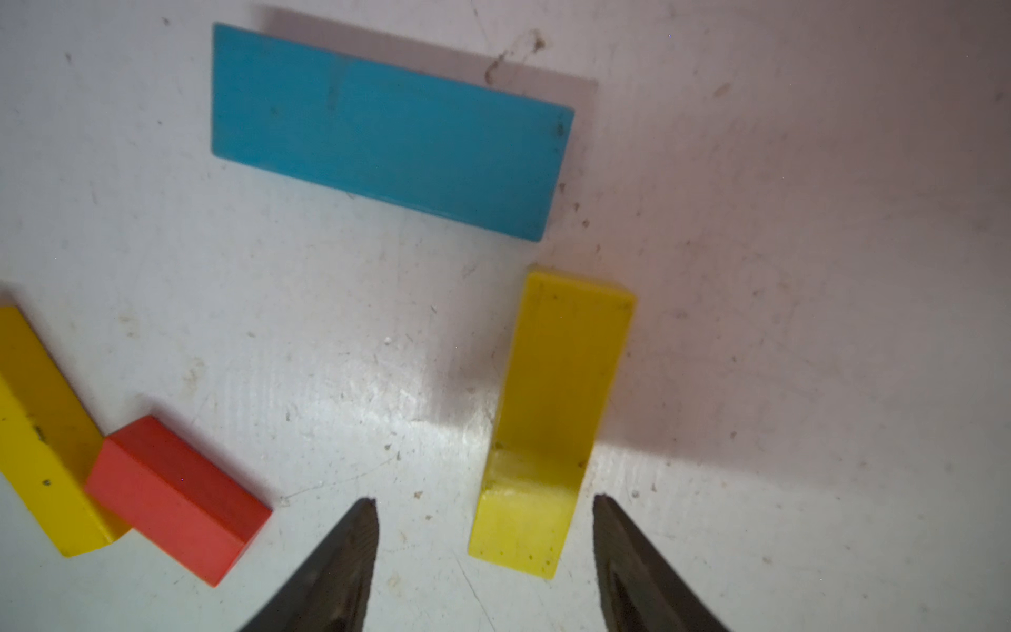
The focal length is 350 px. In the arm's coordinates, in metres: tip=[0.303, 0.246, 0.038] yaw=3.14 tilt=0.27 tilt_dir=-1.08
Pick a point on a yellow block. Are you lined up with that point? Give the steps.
Yellow block: pixel (574, 319)
Where the gripper would land: (501, 482)
Offset right in the picture ≈ 0.019 m
Offset up in the picture ≈ 0.050 m
Picture right, in the arm's axes = (cos(yaw), sin(yaw)) = (cos(3.14), sin(3.14)) = (-1.000, 0.002)
Picture up, in the arm's axes = (-sin(yaw), cos(yaw)) = (-0.002, -1.000)
Move = offset right × picture right + offset up × picture up = 0.019 × (-1.000, 0.002) + 0.050 × (-0.002, -1.000) = (-0.019, -0.050) m
New position = tip + move = (0.303, 0.246) + (-0.019, -0.050) = (0.284, 0.196) m
Length of the move = √((-0.019)² + (-0.050)²) = 0.053 m
Lined up (within 0.02 m)? 0.053 ≥ 0.02, so no
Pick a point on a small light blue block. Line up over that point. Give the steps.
Small light blue block: pixel (454, 150)
Where the gripper would land: (501, 482)
Offset right in the picture ≈ -0.011 m
Offset up in the picture ≈ 0.088 m
Picture right, in the arm's axes = (cos(yaw), sin(yaw)) = (cos(3.14), sin(3.14)) = (-1.000, 0.002)
Picture up, in the arm's axes = (-sin(yaw), cos(yaw)) = (-0.002, -1.000)
Move = offset right × picture right + offset up × picture up = -0.011 × (-1.000, 0.002) + 0.088 × (-0.002, -1.000) = (0.011, -0.088) m
New position = tip + move = (0.303, 0.246) + (0.011, -0.088) = (0.314, 0.158) m
Length of the move = √(0.011² + (-0.088)²) = 0.089 m
Lined up already (within 0.02 m)? 0.089 ≥ 0.02, so no
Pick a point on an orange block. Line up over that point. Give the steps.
Orange block: pixel (152, 479)
Where the gripper would land: (501, 482)
Offset right in the picture ≈ -0.122 m
Offset up in the picture ≈ -0.009 m
Picture right, in the arm's axes = (cos(yaw), sin(yaw)) = (cos(3.14), sin(3.14)) = (-1.000, 0.002)
Picture up, in the arm's axes = (-sin(yaw), cos(yaw)) = (-0.002, -1.000)
Move = offset right × picture right + offset up × picture up = -0.122 × (-1.000, 0.002) + (-0.009) × (-0.002, -1.000) = (0.122, 0.009) m
New position = tip + move = (0.303, 0.246) + (0.122, 0.009) = (0.425, 0.255) m
Length of the move = √(0.122² + 0.009²) = 0.122 m
Lined up already (within 0.02 m)? 0.122 ≥ 0.02, so no
